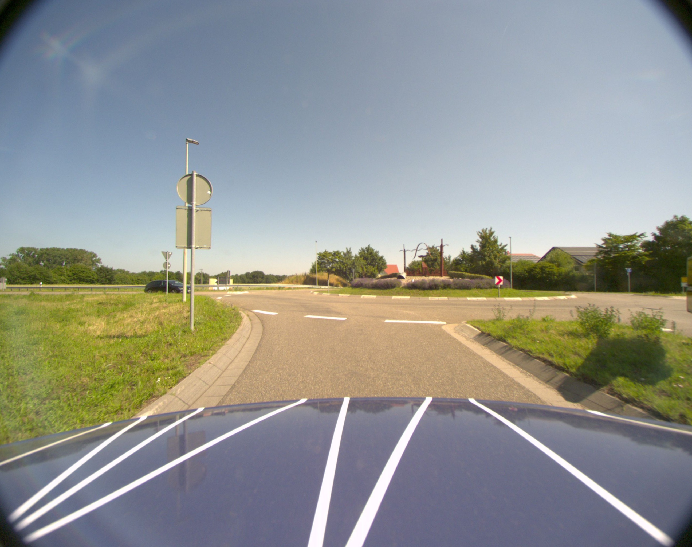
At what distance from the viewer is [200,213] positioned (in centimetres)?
560

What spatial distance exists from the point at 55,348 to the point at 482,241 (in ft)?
160

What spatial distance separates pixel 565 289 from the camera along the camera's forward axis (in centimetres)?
3508

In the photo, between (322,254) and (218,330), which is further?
(322,254)

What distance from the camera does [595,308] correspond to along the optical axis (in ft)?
36.8

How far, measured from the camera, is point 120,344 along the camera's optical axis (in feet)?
18.9

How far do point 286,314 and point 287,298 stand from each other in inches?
286

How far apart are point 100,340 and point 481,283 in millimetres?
19677

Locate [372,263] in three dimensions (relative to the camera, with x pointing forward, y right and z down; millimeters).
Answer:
(57061, 6009, -2985)

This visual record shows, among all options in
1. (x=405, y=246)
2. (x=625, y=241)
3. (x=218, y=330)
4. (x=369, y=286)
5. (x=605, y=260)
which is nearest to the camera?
(x=218, y=330)

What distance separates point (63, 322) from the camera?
9.19 meters

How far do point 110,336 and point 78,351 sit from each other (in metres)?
2.11

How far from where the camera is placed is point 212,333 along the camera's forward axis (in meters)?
6.12

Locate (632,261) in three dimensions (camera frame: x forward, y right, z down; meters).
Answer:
(31.52, 36.93, -1.86)

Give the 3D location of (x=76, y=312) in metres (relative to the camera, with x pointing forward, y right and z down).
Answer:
(11.63, -12.96, 1.75)

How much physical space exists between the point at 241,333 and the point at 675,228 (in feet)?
158

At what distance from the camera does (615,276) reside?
32745 mm

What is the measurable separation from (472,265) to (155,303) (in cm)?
4829

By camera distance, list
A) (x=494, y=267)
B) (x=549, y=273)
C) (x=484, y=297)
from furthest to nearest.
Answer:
(x=494, y=267)
(x=549, y=273)
(x=484, y=297)

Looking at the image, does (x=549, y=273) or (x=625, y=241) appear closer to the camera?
(x=625, y=241)

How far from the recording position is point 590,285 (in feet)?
110

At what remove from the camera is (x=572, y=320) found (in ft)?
26.6

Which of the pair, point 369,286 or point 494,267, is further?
point 494,267
